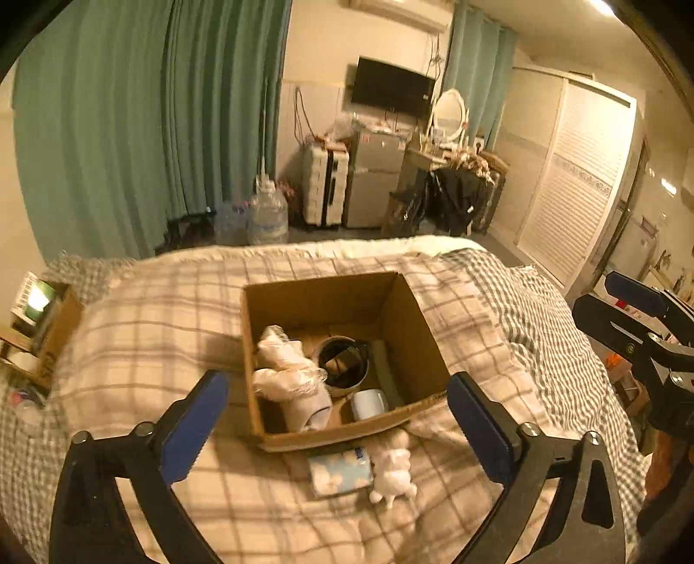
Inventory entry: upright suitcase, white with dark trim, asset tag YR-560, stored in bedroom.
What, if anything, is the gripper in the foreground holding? The gripper is not holding anything.
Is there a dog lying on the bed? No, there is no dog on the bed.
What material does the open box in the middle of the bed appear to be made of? Brown cardboard
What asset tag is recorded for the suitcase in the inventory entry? YR-560
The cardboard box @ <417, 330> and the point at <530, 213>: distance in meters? 2.53 metres
